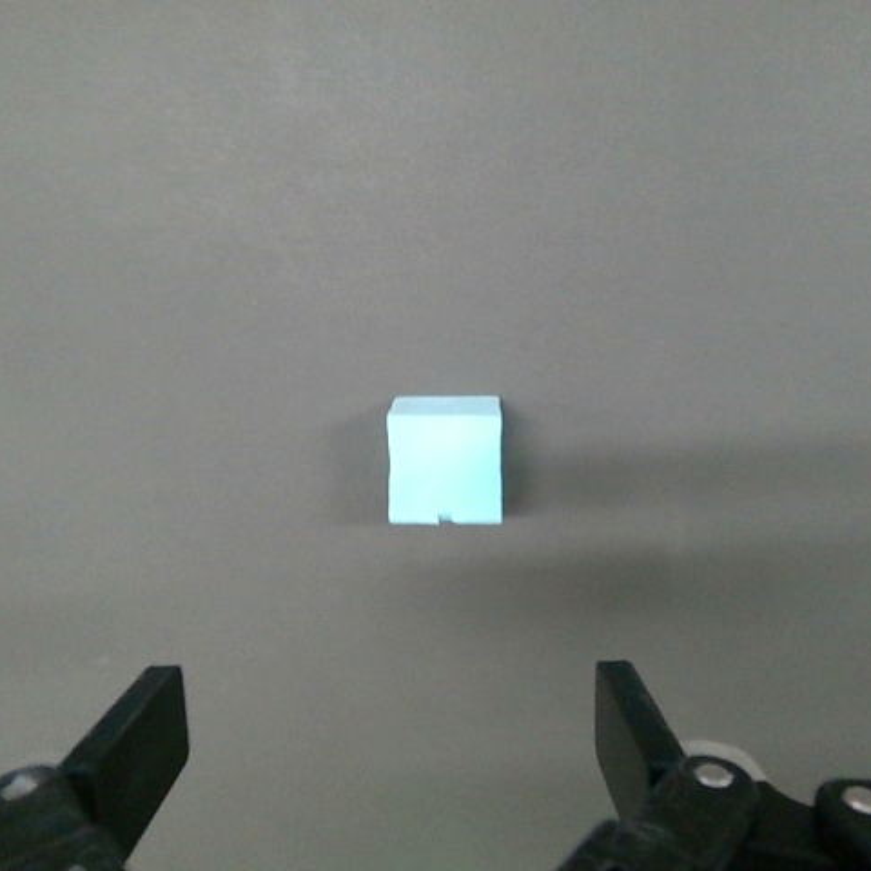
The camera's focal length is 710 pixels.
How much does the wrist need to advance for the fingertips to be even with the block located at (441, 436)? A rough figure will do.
20 centimetres
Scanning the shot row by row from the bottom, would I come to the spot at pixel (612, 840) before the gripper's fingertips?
yes
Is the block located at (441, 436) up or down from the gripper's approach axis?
up
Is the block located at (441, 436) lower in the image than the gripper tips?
no
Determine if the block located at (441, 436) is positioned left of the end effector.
no
